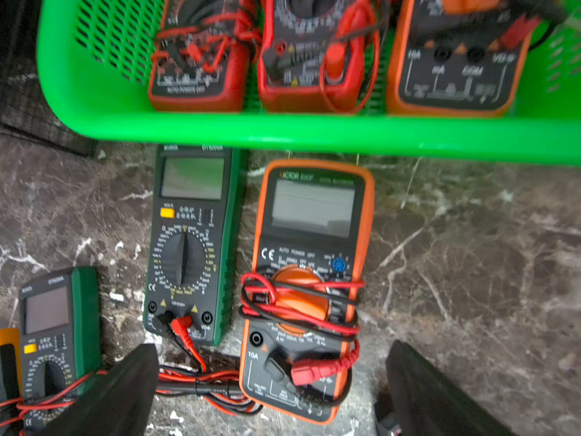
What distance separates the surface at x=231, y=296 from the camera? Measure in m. 0.218m
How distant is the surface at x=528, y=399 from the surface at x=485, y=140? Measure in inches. 7.3in
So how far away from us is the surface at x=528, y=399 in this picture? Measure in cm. 18.2cm
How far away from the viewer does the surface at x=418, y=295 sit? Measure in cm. 19.8cm
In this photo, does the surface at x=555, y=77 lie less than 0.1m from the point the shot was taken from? No
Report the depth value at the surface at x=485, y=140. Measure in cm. 10.8cm
